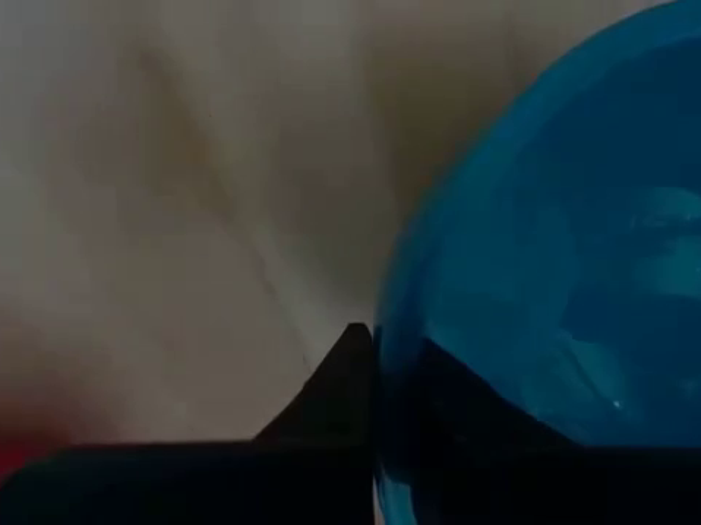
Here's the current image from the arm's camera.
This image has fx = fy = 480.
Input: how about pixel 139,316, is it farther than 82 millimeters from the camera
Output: Yes
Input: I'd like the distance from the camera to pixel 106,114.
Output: 12.1 centimeters
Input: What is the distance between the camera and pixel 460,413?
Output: 6.7 centimeters
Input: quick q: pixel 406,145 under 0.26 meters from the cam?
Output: Yes
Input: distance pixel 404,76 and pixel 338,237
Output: 5.4 centimeters
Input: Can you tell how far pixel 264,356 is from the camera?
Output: 16.7 centimeters
